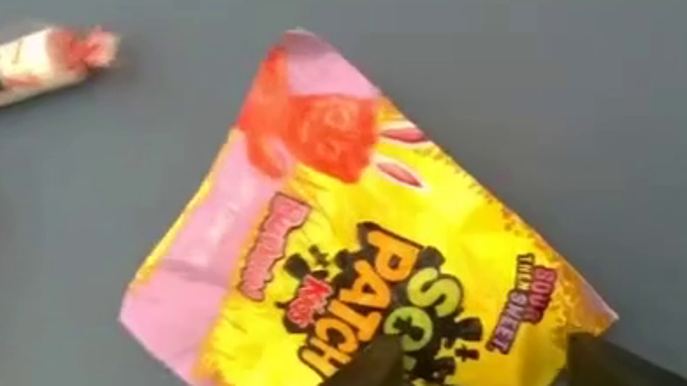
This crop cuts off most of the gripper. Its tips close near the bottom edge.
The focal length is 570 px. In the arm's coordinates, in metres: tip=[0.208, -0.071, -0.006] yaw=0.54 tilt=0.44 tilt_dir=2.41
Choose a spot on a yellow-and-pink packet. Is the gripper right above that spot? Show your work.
Yellow-and-pink packet: at (375, 281)
Where the gripper would land: (482, 368)
Error right in the picture ~ -0.019 m
Error up in the picture ~ 0.016 m
Picture right, in the arm's axes = (cos(yaw), sin(yaw)) = (cos(0.54), sin(0.54)) = (0.858, 0.514)
Picture up, in the arm's axes = (-sin(yaw), cos(yaw)) = (-0.514, 0.858)
Move = error right * picture right + error up * picture up = -0.019 * (0.858, 0.514) + 0.016 * (-0.514, 0.858) = (-0.025, 0.004) m
Target = tip + move = (0.208, -0.071) + (-0.025, 0.004) = (0.183, -0.067) m
Length of the move = sqrt((-0.025)**2 + 0.004**2) = 0.025 m
Lined up (within 0.02 m)? 0.025 >= 0.02, so no
